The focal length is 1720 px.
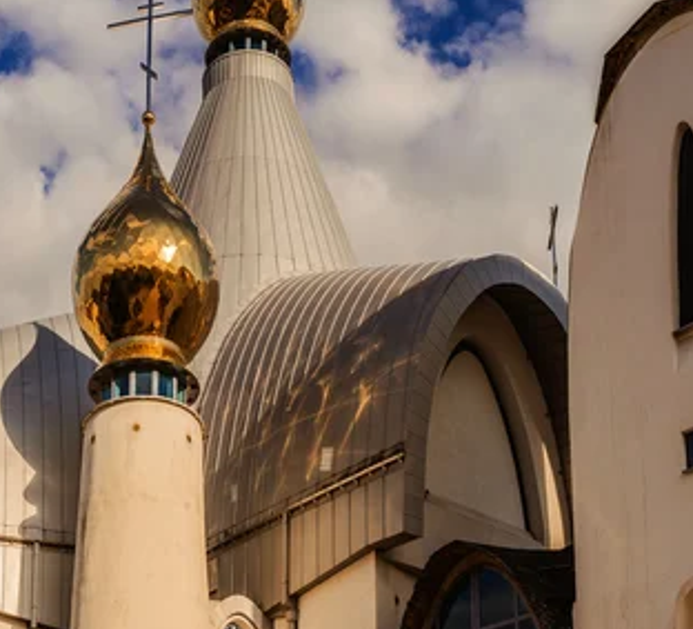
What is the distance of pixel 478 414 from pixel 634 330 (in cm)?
702

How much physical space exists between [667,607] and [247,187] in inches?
587

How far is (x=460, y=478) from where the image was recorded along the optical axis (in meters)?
24.4

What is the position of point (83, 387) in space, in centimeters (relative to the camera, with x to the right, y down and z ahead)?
(-377, 106, 2510)

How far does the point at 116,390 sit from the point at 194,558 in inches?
90.8

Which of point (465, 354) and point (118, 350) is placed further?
point (465, 354)

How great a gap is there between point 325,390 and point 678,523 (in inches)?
291

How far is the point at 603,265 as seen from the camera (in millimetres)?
19269

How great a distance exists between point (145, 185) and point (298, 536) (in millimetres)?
4987

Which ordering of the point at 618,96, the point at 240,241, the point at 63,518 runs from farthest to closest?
the point at 240,241 > the point at 63,518 > the point at 618,96

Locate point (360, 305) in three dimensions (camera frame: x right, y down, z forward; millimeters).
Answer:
(207, -125, 24609)

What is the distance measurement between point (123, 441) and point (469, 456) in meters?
6.08

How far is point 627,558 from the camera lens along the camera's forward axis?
58.2ft

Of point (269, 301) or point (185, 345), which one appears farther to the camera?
point (269, 301)

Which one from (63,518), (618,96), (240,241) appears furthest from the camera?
(240,241)

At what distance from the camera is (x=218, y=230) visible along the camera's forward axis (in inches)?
1153

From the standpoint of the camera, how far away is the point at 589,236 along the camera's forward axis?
19.5 m

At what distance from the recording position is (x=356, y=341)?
937 inches

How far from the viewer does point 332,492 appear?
2255cm

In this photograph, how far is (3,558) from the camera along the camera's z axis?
23.0 metres

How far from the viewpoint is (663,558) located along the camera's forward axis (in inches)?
681

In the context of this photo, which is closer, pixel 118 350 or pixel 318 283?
pixel 118 350

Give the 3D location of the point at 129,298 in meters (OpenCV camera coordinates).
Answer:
(-2.65, -0.18, 21.42)
